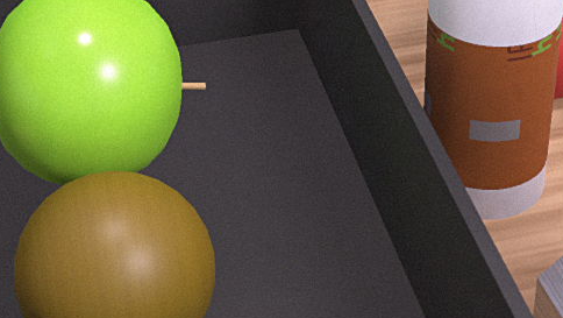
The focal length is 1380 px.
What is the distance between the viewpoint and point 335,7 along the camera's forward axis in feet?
1.796

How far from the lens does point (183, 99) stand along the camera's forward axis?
23.35 inches

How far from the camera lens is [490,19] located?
0.475m

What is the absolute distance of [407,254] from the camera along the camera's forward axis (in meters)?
0.497

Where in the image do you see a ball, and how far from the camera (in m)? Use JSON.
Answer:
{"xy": [114, 271], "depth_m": 0.429}

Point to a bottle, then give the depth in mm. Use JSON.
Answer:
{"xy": [496, 35], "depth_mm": 478}

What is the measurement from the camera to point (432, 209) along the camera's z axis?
453 mm

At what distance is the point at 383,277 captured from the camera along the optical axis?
0.503 m

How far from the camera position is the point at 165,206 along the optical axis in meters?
0.444

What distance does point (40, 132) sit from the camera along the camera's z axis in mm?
455
